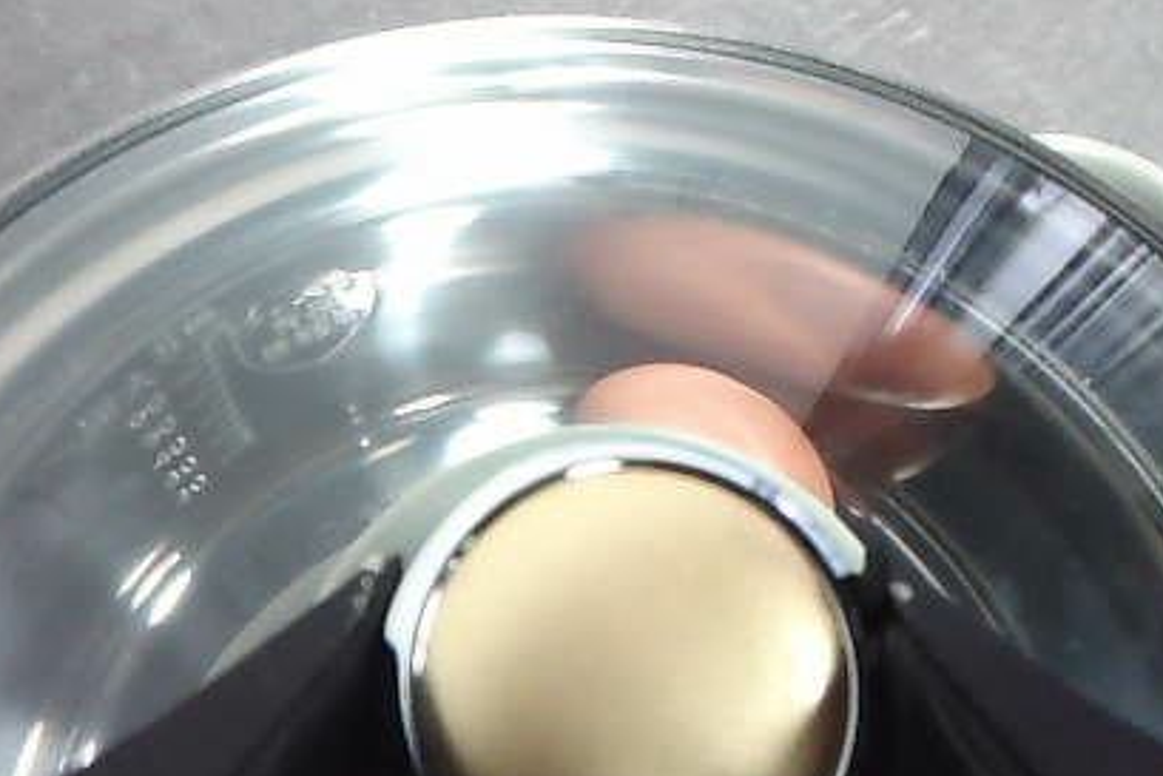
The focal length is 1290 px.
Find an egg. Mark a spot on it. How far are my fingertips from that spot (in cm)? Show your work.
Where the fingertips would meet: at (628, 597), depth ≈ 13.3 cm
Egg: at (686, 399), depth ≈ 17.9 cm
Ahead = object depth − fingertip depth = 17.9 − 13.3 = 4.6 cm
Right of the fingertips ≈ 0.8 cm
Down from the fingertips ≈ -1.8 cm
Distance = √(ahead² + right² + down²) = √(4.6² + 0.8² + (-1.8)²) = 5.0 cm
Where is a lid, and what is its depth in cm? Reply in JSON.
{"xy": [354, 271], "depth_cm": 19.9}
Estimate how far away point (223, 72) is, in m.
0.39
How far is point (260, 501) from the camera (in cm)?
20.1
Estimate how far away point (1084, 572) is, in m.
0.19
